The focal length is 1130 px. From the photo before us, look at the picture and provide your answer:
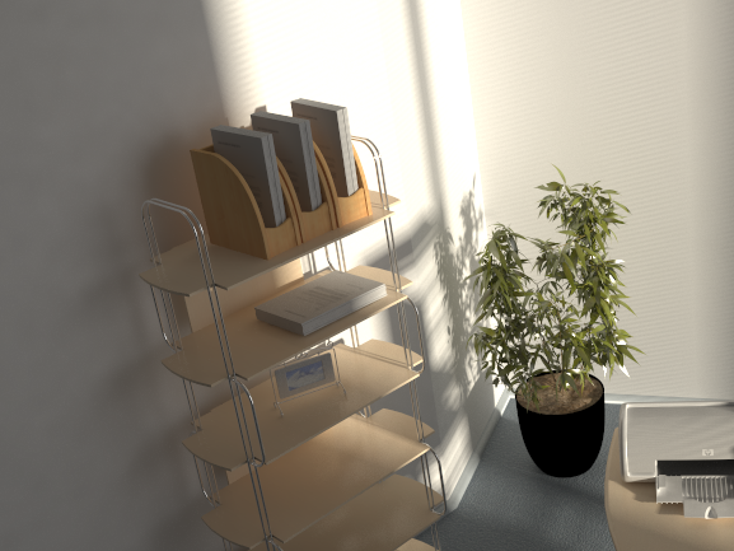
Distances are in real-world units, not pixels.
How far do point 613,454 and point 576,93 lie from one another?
64.0 inches

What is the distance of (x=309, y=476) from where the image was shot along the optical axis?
328cm

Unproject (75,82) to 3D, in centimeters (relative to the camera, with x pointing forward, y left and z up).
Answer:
(282, 71, 47)

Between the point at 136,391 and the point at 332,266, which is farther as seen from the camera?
the point at 332,266

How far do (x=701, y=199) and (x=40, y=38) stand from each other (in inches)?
96.2

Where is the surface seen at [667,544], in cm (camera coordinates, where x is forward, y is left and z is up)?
(259, -70, -63)

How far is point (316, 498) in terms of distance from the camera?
3176 millimetres

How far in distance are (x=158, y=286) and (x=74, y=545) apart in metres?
0.80

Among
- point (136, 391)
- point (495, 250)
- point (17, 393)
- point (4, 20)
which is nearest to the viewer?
point (4, 20)

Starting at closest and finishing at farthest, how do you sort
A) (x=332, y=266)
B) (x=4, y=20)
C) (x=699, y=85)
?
(x=4, y=20) < (x=332, y=266) < (x=699, y=85)

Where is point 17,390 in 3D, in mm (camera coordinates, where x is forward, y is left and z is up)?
(2881, 869, -286)

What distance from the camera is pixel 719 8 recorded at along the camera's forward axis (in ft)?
12.5

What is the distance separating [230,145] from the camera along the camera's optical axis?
2883 mm

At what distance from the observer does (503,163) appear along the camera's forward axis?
433 cm

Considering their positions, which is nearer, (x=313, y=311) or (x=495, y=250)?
(x=313, y=311)

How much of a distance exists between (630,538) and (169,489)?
1.34 m

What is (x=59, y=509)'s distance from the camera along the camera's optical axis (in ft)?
9.95

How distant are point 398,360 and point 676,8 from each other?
1.62 metres

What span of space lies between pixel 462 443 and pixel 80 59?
6.95 feet

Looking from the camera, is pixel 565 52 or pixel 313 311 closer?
pixel 313 311

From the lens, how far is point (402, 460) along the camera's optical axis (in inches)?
129

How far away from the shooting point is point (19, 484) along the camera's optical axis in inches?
116

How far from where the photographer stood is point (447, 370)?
13.3ft
